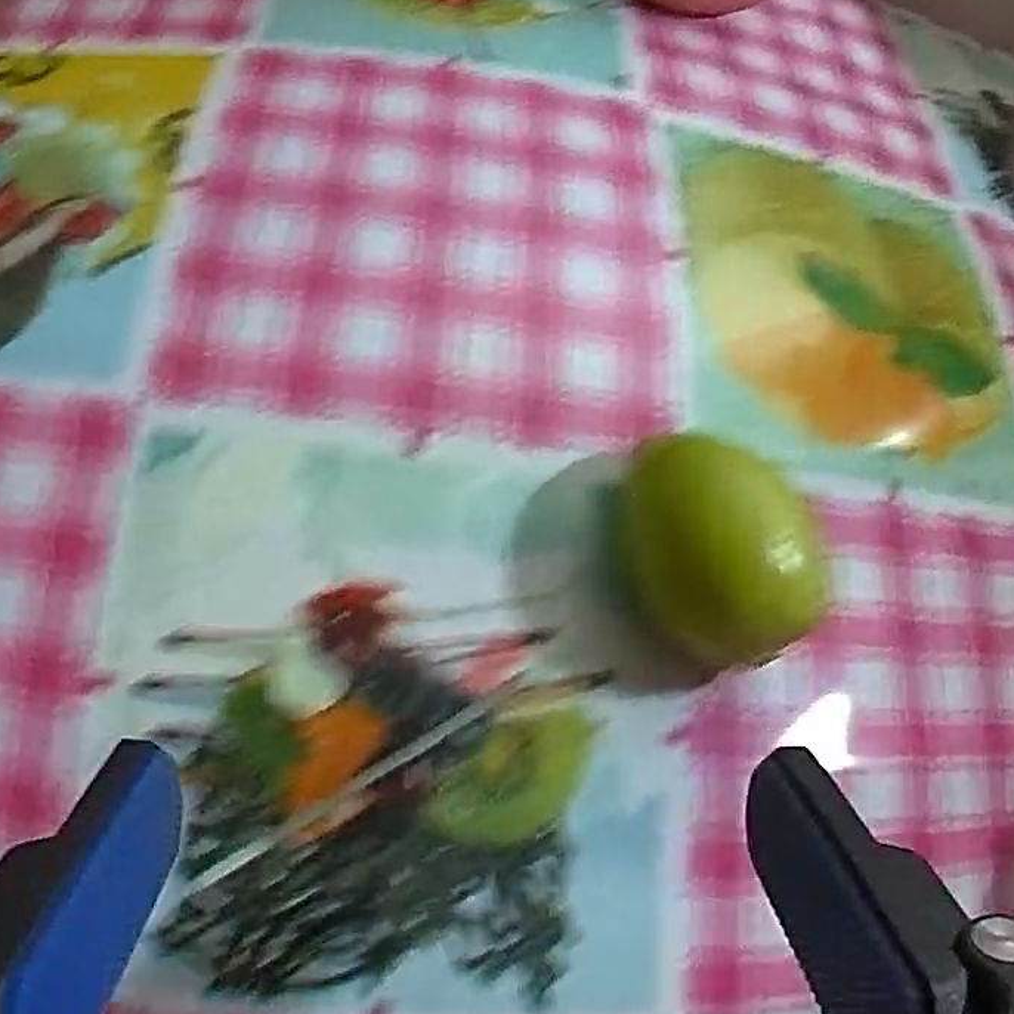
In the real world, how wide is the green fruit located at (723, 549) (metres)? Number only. 0.040
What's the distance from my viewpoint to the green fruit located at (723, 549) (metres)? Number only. 0.165
